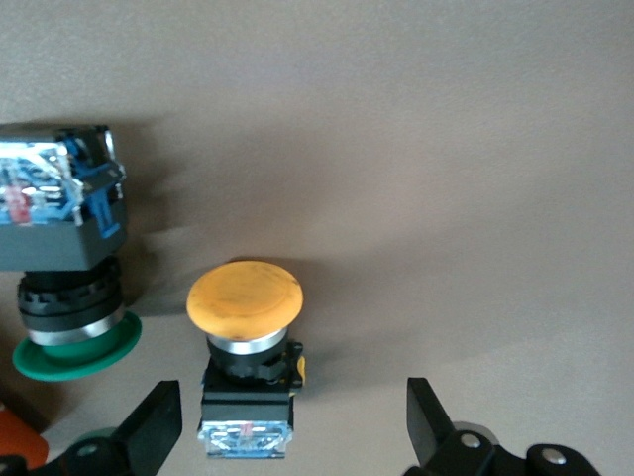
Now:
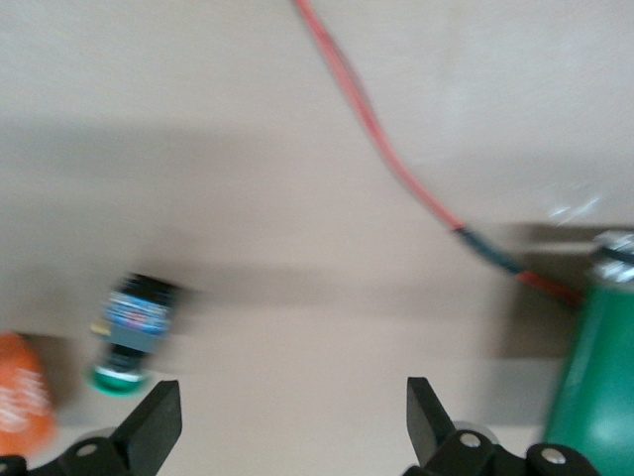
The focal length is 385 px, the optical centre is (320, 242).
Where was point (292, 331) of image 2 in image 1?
[382, 143]
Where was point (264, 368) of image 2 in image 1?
[352, 246]
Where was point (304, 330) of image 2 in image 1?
[407, 131]
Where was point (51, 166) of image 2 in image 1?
out of view
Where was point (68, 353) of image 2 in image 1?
[1, 332]
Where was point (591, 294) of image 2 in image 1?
out of view
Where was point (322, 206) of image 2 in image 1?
out of view
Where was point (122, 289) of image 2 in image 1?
out of view
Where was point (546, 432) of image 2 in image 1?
out of view
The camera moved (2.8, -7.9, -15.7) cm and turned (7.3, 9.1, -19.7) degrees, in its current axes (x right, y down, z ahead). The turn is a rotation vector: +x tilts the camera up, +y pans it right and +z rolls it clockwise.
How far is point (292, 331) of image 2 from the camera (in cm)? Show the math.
Same point in image 1: (382, 143)
Lens distortion: small
With the camera's turn undone = (382, 143) rotated by (-7.3, -9.1, 19.7) degrees = (341, 210)
Shift in y = 210 − 331 = -121 px
Pixels from centre = 210 − 242 = -32 px
Depth = (focal length × move down − pixels from centre × move ahead) ÷ shift = (385 × (-7.9) − (-32) × (-15.7)) ÷ (-121) = (-3041.5 − 502.4) ÷ (-121) = -3543.9 ÷ (-121) = 29.3 cm
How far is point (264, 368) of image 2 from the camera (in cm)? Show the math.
Same point in image 1: (352, 246)
Lens distortion: small
With the camera's turn undone = (352, 246) rotated by (-7.3, -9.1, 19.7) degrees = (280, 295)
Shift in y = 295 − 368 = -73 px
Pixels from centre = 295 − 242 = 53 px
Depth = (focal length × move down − pixels from centre × move ahead) ÷ shift = (385 × (-7.9) − 53 × (-15.7)) ÷ (-73) = (-3041.5 − (-832.1)) ÷ (-73) = -2209.4 ÷ (-73) = 30.3 cm
